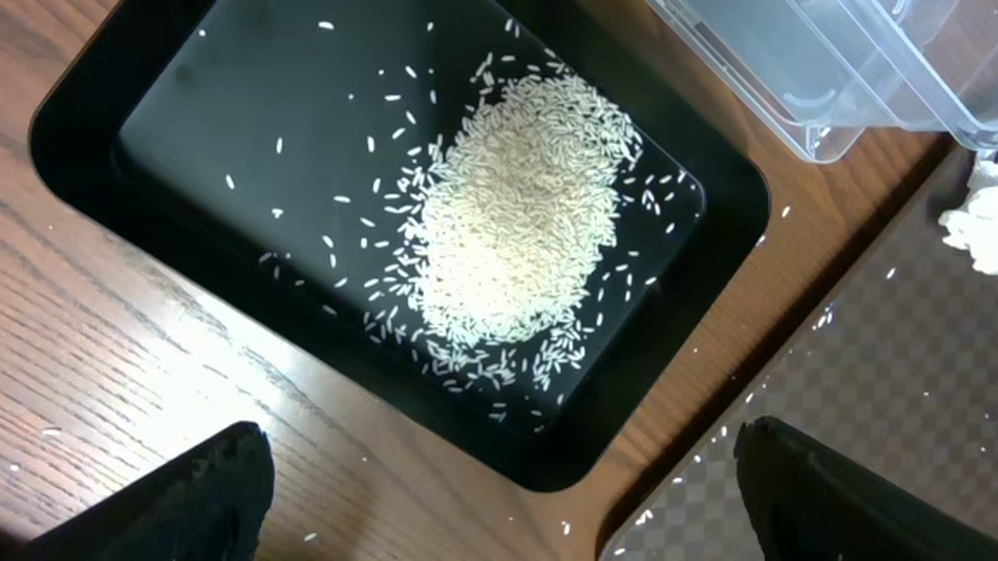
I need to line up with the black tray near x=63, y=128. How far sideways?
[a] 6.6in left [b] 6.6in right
[a]
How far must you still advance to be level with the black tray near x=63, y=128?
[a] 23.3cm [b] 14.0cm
[b]
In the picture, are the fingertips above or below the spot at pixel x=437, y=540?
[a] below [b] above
[b]
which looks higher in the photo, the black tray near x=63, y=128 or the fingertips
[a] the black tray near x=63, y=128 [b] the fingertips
[a]
